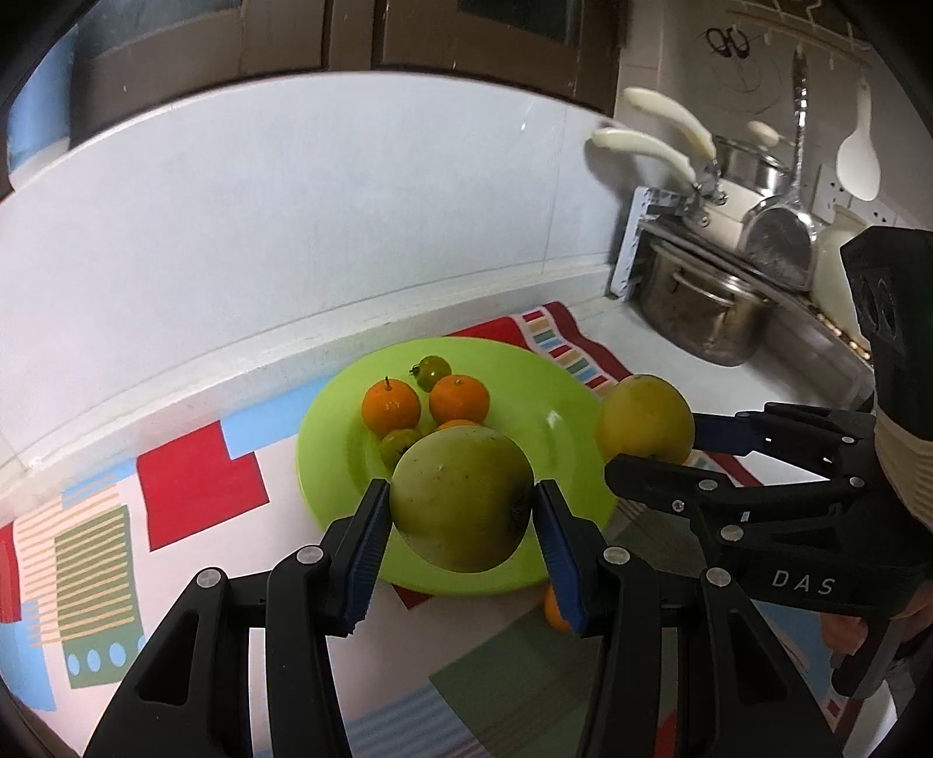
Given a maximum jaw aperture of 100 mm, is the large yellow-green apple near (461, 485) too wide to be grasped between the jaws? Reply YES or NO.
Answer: NO.
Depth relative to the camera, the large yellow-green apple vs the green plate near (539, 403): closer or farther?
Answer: closer
